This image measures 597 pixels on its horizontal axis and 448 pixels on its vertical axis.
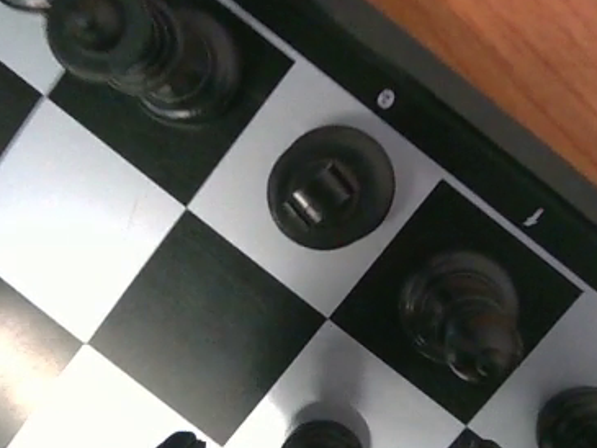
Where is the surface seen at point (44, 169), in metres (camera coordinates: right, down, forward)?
(-0.045, -0.010, 0.116)

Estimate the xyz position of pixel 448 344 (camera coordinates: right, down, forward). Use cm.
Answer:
(2.0, 1.6, 8.4)

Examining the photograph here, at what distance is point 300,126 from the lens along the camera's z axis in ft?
0.36

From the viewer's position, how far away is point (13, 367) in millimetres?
120

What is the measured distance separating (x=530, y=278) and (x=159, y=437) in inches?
2.88

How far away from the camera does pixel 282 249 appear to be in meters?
0.11

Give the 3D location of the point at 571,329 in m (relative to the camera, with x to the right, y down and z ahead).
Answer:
(0.048, 0.018, 0.109)

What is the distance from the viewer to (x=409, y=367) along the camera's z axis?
0.11 metres

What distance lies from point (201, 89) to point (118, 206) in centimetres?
2.7

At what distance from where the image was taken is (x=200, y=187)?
11.3 centimetres

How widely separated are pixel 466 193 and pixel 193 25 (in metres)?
0.05

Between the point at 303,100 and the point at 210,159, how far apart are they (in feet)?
0.06

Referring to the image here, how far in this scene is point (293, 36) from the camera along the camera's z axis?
109 mm

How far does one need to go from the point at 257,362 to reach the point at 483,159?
0.05 meters

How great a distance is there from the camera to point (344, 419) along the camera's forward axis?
11.4cm

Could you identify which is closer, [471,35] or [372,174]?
[372,174]

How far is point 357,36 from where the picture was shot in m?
0.11

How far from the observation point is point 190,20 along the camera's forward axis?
102 millimetres

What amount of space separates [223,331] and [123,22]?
0.194 ft
